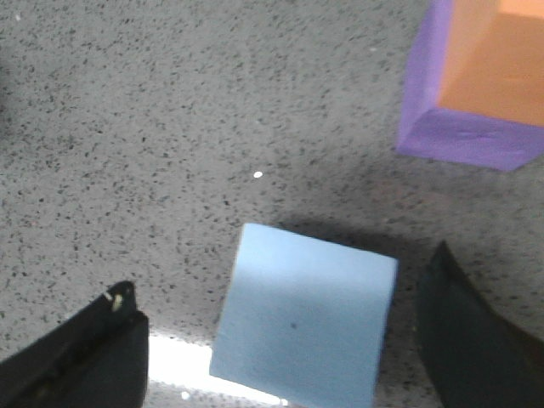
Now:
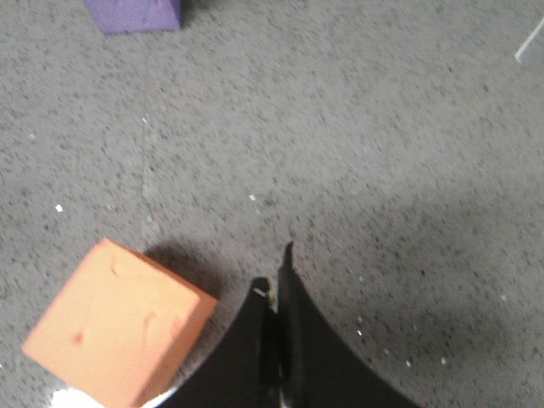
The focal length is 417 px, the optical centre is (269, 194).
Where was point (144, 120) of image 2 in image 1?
hidden
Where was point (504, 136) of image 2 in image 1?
out of view
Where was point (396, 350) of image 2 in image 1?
out of view
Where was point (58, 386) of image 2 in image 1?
out of view
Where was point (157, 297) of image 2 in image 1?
out of view
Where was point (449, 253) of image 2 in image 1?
out of view
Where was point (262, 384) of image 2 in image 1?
on the gripper
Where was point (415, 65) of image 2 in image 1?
out of view
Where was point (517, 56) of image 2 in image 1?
out of view
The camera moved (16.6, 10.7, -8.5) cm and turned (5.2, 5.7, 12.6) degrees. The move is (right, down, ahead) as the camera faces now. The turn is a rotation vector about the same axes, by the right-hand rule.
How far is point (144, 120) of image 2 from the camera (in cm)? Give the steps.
Match in image 1: hidden, so can't triangulate
Depth ≈ 29.6 cm
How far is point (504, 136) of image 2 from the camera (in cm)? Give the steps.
Match in image 1: out of view, so can't triangulate
Depth ≈ 28.3 cm
